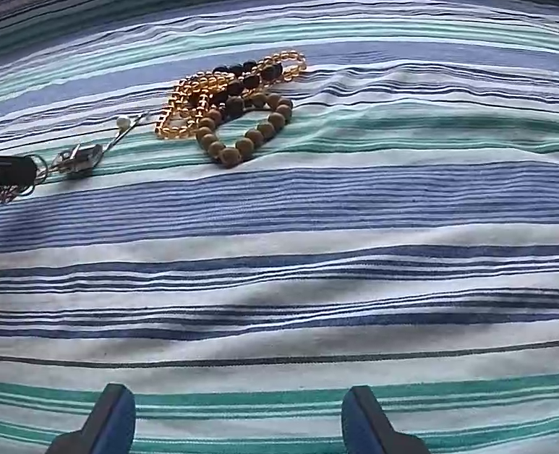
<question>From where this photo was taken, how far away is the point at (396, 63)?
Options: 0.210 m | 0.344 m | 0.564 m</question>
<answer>0.344 m</answer>
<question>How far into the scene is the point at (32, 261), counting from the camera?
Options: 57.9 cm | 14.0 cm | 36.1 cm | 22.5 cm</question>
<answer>22.5 cm</answer>
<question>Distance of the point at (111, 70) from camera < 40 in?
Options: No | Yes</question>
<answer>Yes</answer>
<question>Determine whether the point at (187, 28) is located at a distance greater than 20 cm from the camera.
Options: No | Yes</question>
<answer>Yes</answer>
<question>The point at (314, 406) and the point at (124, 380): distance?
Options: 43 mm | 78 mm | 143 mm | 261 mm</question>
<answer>78 mm</answer>
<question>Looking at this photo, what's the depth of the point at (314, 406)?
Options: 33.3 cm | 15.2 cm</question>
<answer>15.2 cm</answer>
